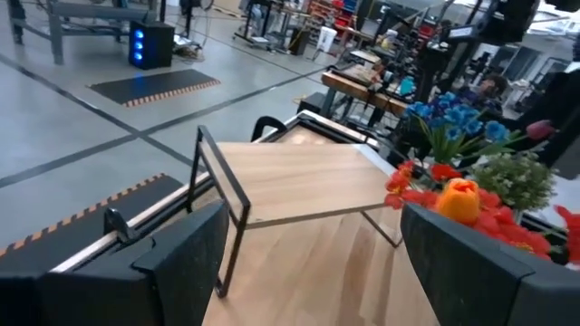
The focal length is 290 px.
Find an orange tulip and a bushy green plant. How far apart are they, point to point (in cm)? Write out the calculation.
Orange tulip: pixel (458, 202), depth ≈ 24.8 cm
Bushy green plant: pixel (514, 177), depth ≈ 76.7 cm
Difference across the image ≈ 44.6 cm
Depth difference = 76.7 - 24.8 = 51.9 cm
Distance = √(difference across the image² + depth difference²) = √(44.6² + 51.9²) = 68.4 cm
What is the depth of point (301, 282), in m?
0.504
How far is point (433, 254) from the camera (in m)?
0.086
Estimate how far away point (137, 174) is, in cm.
193.5
